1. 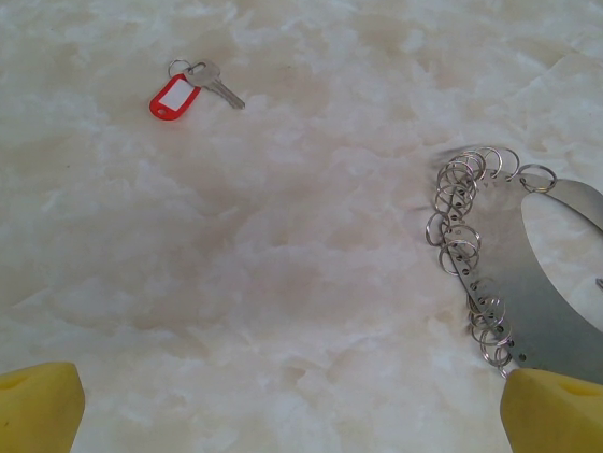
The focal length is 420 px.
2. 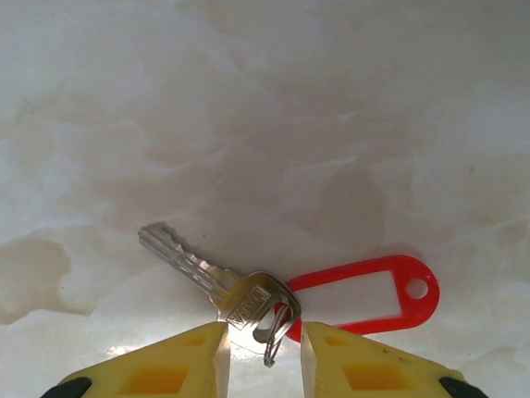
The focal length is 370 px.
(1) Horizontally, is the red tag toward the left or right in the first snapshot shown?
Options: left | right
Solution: left
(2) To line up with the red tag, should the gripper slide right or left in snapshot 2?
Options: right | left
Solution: right
